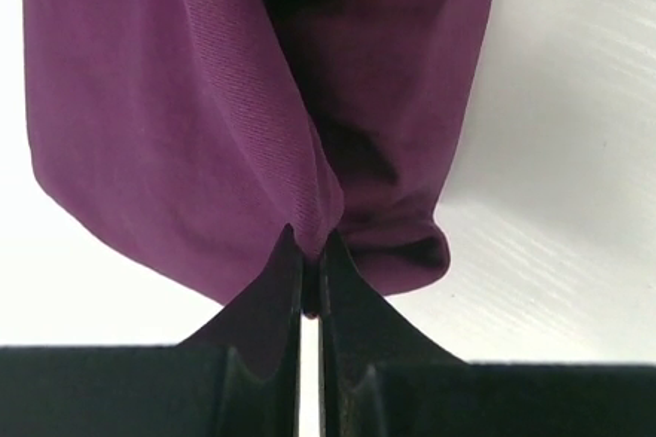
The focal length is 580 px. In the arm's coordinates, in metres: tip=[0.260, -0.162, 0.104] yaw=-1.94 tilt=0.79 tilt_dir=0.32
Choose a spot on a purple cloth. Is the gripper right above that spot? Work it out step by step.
Purple cloth: pixel (275, 137)
Spot straight below the gripper: (396, 193)
Offset right in the picture ~ -0.002 m
Offset up in the picture ~ 0.030 m
Picture right, in the arm's axes = (cos(yaw), sin(yaw)) = (cos(-1.94), sin(-1.94)) = (-0.361, -0.933)
Picture up, in the arm's axes = (-sin(yaw), cos(yaw)) = (0.933, -0.361)
Move = offset right * picture right + offset up * picture up = -0.002 * (-0.361, -0.933) + 0.030 * (0.933, -0.361) = (0.029, -0.009) m
Target = tip + move = (0.260, -0.162) + (0.029, -0.009) = (0.289, -0.171) m
Distance to move = sqrt(0.029**2 + (-0.009)**2) = 0.030 m
Lined up (within 0.02 m)? 0.030 >= 0.02, so no
